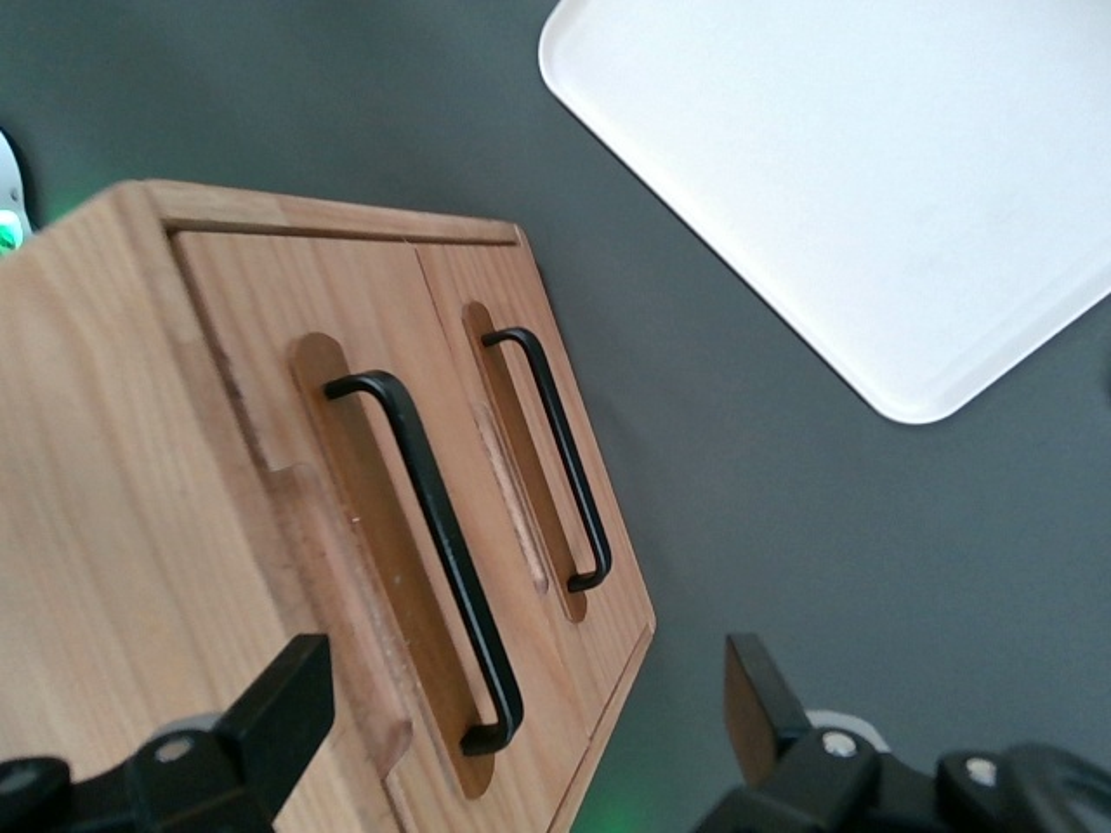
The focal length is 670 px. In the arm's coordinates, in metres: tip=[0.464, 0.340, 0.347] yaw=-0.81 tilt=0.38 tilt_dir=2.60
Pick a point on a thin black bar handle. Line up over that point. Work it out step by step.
Thin black bar handle: at (483, 738)
Where the gripper would land: (732, 382)
Offset right in the picture ≈ -0.062 m
Offset up in the picture ≈ -0.107 m
Picture right, in the arm's axes = (cos(yaw), sin(yaw)) = (cos(-0.81), sin(-0.81)) = (0.689, -0.724)
Picture up, in the arm's axes = (-sin(yaw), cos(yaw)) = (0.724, 0.689)
Move = offset right × picture right + offset up × picture up = -0.062 × (0.689, -0.724) + (-0.107) × (0.724, 0.689) = (-0.120, -0.029) m
Target = tip + move = (0.464, 0.340) + (-0.120, -0.029) = (0.344, 0.311) m
Distance to move = √((-0.120)² + (-0.029)²) = 0.123 m
Already lined up (within 0.02 m)? 0.123 ≥ 0.02, so no
